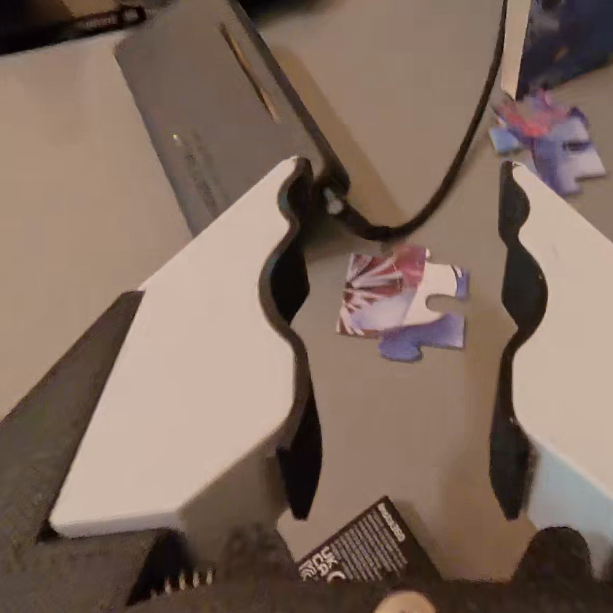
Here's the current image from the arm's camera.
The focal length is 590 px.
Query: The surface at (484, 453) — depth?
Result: 19 cm.
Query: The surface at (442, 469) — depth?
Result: 19 cm.
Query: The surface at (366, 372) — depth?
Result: 21 cm.
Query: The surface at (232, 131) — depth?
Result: 23 cm.
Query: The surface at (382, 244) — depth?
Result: 23 cm.
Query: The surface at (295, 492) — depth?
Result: 8 cm.
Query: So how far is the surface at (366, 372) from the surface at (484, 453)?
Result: 5 cm.
